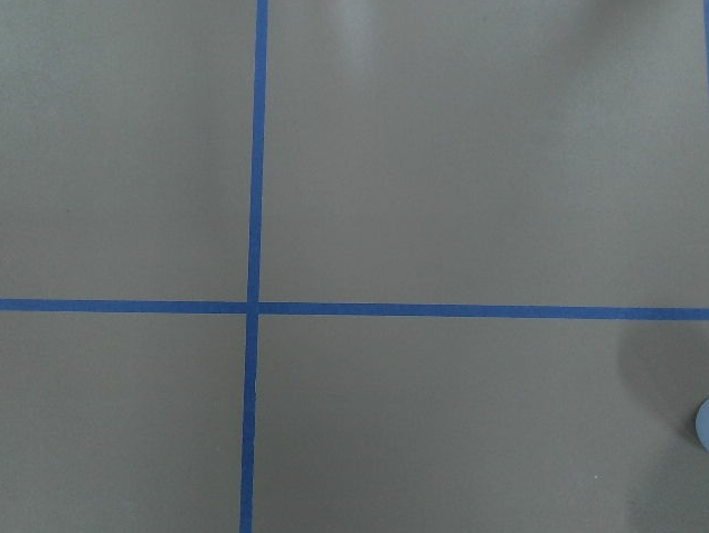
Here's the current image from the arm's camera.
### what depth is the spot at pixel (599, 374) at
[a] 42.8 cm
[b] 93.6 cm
a

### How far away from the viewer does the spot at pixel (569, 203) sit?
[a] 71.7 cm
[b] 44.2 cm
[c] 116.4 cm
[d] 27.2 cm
b

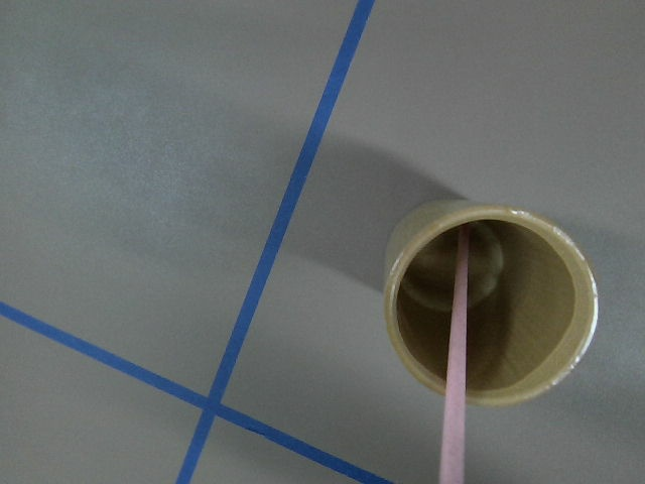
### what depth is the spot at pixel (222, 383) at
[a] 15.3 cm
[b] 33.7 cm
b

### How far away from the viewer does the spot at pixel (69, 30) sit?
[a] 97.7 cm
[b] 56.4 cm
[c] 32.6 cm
c

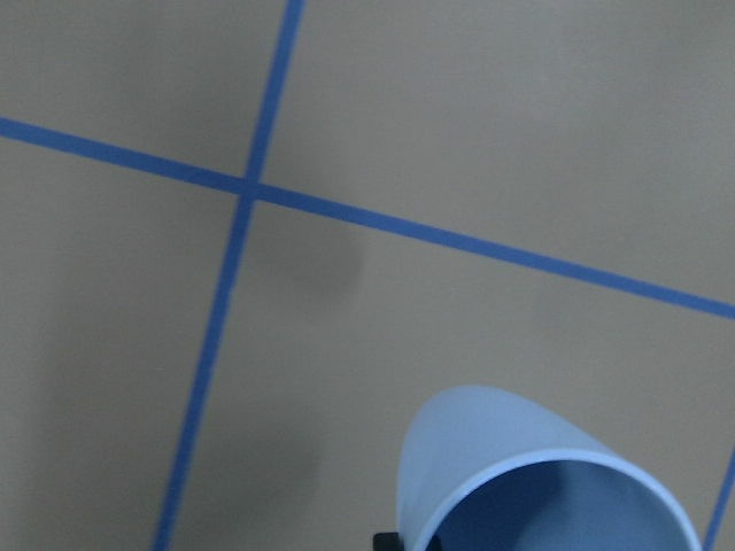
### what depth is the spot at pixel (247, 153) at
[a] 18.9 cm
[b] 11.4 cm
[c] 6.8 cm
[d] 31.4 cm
d

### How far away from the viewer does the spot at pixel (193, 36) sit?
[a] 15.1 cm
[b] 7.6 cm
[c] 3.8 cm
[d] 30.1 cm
d

